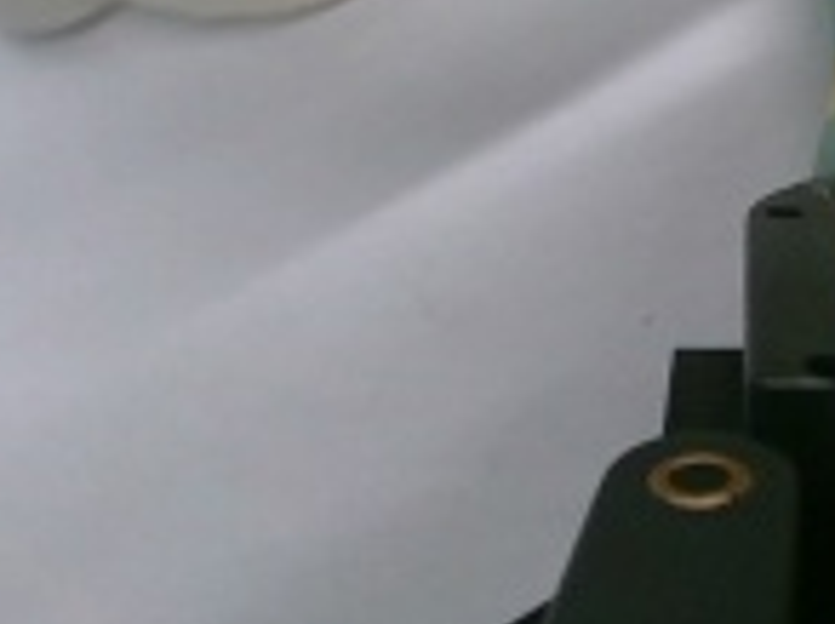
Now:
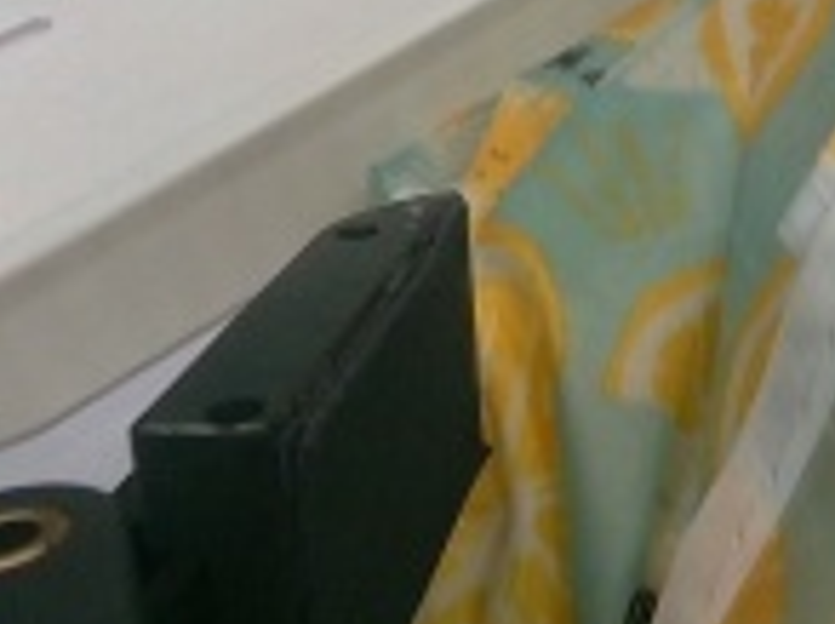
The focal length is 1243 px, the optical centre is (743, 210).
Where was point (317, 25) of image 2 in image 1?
out of view
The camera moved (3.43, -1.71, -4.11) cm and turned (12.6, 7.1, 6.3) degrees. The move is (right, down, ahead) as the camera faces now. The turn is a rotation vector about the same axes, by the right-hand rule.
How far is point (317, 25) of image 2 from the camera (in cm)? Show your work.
Same point in image 1: out of view, so can't triangulate
Estimated depth ≈ 21.0 cm
